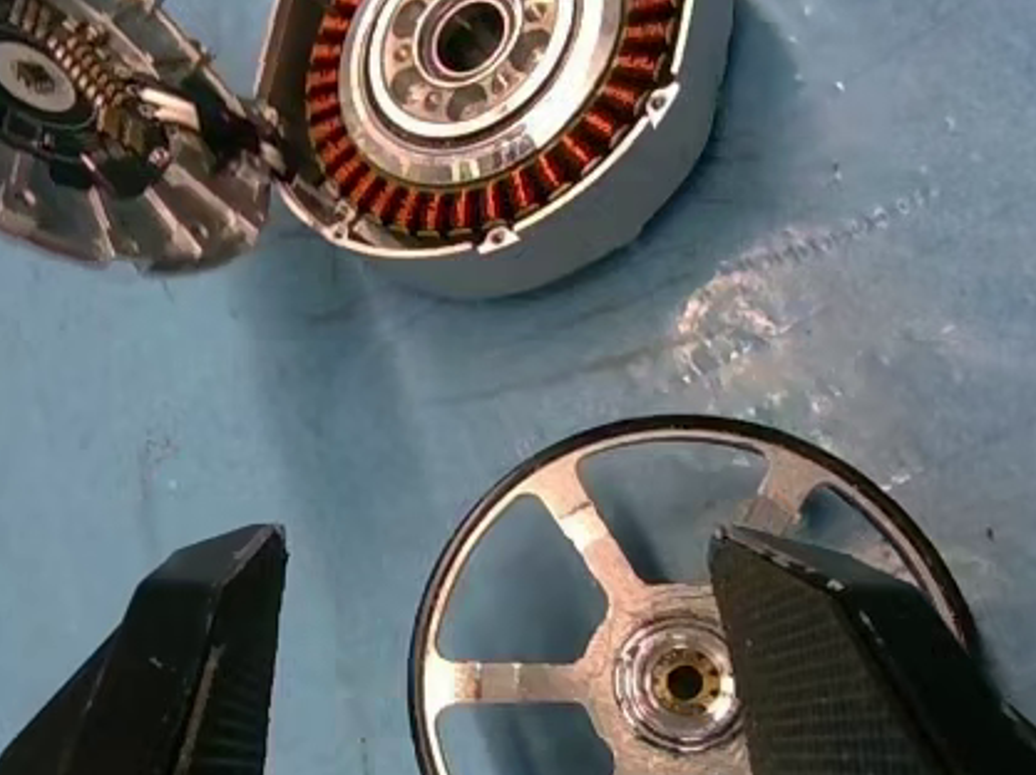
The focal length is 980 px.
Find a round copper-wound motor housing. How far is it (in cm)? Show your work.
Pixel: (500, 36)
Opposite edges: (259, 80), (719, 80)
Apparent size = 719 − 259 = 460 px
Real size ≈ 9.2 cm
Depth = focal length × real size / apparent size = 980 × 9.2 / 460 = 19.6 cm
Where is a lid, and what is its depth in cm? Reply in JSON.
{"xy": [31, 80], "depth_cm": 16.6}
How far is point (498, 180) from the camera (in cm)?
17.7
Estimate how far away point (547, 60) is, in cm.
17.2
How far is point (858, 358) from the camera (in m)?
0.16
